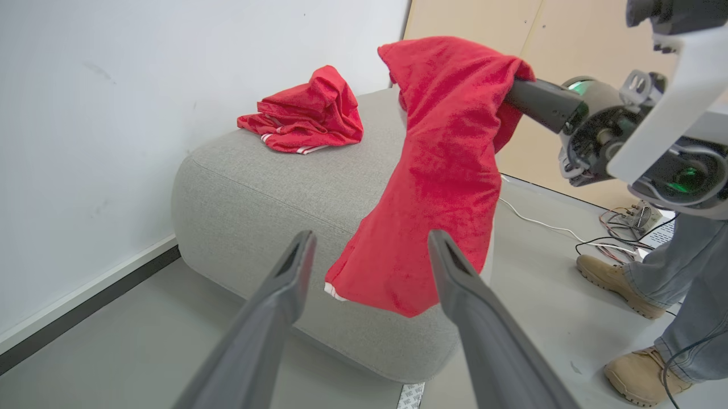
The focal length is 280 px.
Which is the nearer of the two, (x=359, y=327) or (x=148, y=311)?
(x=359, y=327)

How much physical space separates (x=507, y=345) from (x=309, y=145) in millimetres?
455

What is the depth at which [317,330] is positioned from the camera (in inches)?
18.11

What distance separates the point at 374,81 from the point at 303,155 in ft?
3.65

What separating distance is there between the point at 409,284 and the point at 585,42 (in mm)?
1569

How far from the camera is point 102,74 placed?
1.346 ft

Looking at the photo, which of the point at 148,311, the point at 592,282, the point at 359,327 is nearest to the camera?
the point at 359,327

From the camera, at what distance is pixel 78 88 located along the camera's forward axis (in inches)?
15.30

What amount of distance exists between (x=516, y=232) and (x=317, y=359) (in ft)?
3.14

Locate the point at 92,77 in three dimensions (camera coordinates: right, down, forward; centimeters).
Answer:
(-41.5, -21.2, 40.0)

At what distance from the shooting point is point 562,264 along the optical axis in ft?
3.29

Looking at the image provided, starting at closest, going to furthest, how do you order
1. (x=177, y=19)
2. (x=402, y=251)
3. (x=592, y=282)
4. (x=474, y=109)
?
(x=474, y=109), (x=402, y=251), (x=177, y=19), (x=592, y=282)

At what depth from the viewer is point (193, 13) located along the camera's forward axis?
1.639ft

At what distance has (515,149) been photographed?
1.49 m

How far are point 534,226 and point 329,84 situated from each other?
3.736 ft

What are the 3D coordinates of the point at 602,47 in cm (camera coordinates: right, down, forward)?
(104.1, -74.0, 115.5)

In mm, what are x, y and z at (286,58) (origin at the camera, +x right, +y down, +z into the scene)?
(-217, -443, 770)

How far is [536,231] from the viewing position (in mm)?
1175

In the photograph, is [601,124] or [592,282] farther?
[592,282]

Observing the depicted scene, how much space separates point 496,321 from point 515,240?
3.824ft

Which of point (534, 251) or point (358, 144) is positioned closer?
point (358, 144)

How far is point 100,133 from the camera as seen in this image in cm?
43.9

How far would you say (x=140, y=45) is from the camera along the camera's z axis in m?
0.44
